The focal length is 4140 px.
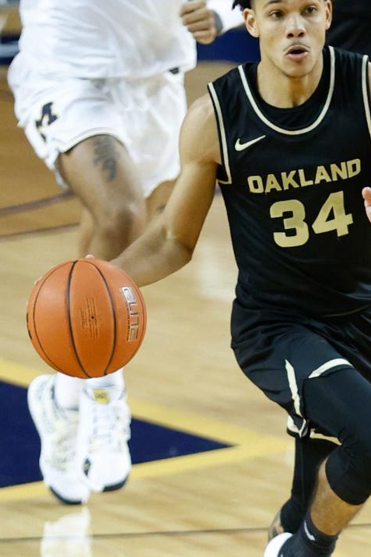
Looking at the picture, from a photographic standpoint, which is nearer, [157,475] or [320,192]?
[320,192]

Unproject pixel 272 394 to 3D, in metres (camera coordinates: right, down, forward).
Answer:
(0.18, 0.24, 8.66)

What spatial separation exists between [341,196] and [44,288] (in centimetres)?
69

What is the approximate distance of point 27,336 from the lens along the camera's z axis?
14654mm

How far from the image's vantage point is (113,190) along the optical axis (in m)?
11.2

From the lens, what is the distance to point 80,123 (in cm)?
1163

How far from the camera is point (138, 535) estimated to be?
10665 mm

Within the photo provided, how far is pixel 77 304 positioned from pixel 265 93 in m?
0.60

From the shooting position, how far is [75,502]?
1117 cm

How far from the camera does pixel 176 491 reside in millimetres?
11343

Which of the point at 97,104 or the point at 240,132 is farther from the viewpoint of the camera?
the point at 97,104

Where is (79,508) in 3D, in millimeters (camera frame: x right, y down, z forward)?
(-284, 617, 11152)

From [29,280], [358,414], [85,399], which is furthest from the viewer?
[29,280]

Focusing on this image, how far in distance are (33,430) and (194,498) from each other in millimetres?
1325

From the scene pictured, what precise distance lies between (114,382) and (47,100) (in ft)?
3.42

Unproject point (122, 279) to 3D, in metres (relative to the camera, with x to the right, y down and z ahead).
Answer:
(-0.13, 0.00, 8.79)

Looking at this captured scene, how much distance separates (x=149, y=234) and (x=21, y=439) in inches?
129

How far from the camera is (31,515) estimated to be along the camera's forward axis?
11.0 m

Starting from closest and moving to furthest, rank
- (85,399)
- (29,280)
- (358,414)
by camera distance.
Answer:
(358,414) < (85,399) < (29,280)

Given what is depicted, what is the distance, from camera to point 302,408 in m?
8.48

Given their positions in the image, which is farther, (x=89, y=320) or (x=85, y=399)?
(x=85, y=399)

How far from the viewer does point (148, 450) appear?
1206 centimetres

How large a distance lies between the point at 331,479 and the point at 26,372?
5342mm
